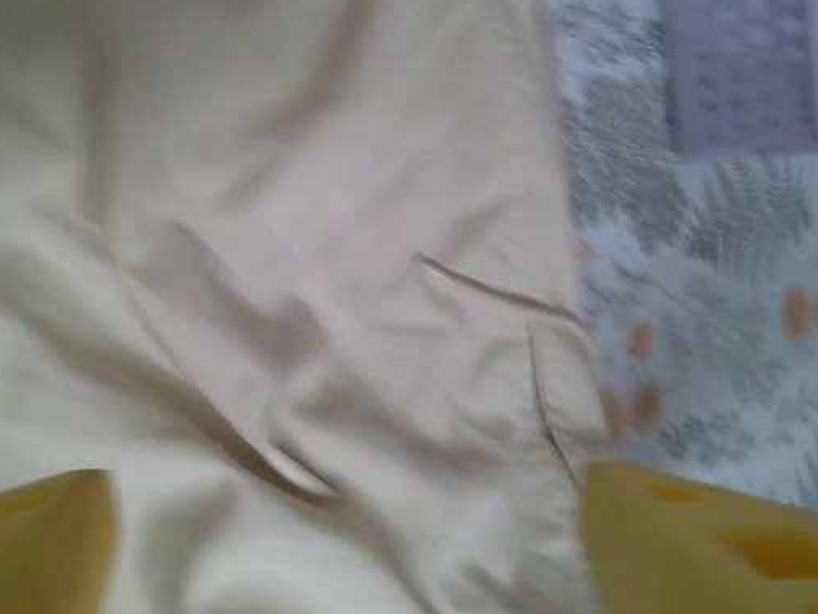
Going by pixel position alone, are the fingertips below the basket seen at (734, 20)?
yes
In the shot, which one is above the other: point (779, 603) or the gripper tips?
the gripper tips
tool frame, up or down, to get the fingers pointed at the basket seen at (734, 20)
up
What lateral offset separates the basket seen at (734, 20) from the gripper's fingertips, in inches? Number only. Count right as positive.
8.0
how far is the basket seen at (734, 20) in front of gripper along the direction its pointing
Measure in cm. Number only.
27.6
